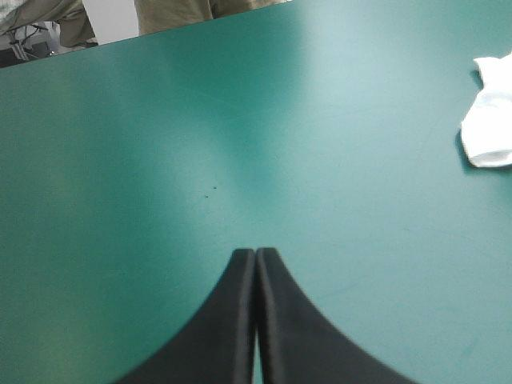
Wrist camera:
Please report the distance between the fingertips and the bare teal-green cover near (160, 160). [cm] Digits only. 32.7
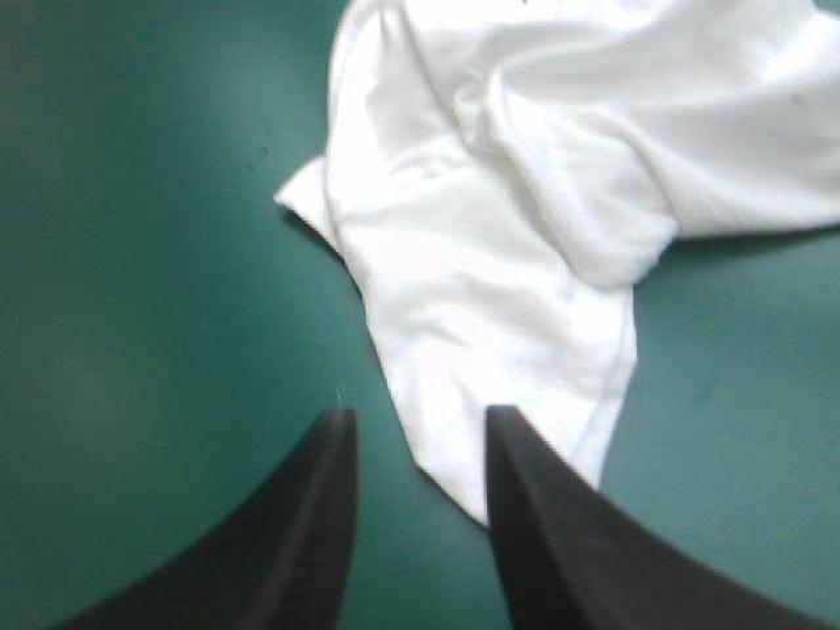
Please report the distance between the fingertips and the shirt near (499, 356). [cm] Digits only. 14.3
